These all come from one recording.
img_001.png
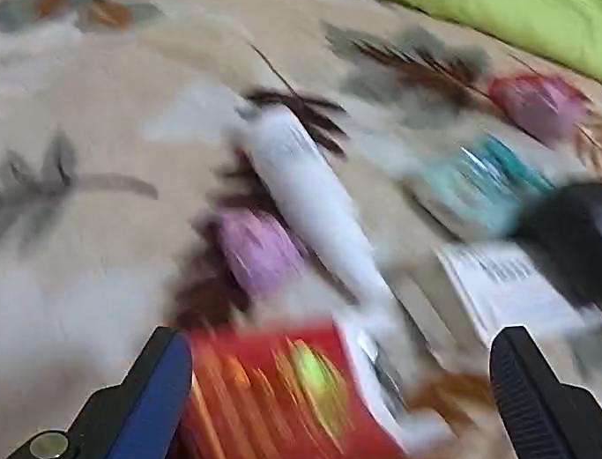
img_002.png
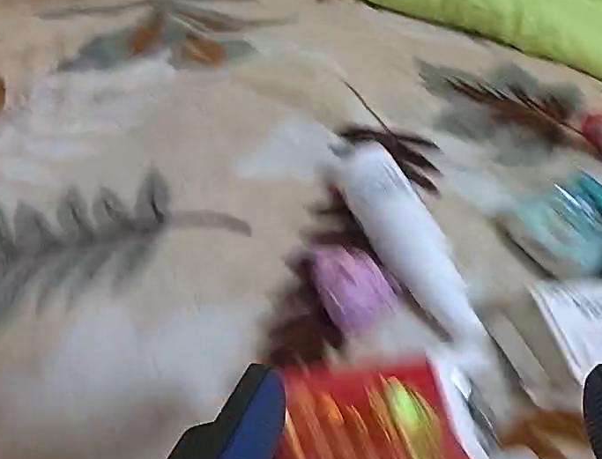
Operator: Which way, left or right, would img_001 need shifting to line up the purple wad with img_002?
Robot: Right
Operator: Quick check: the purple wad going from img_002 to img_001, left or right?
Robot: Left
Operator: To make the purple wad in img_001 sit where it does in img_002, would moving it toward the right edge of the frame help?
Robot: Yes
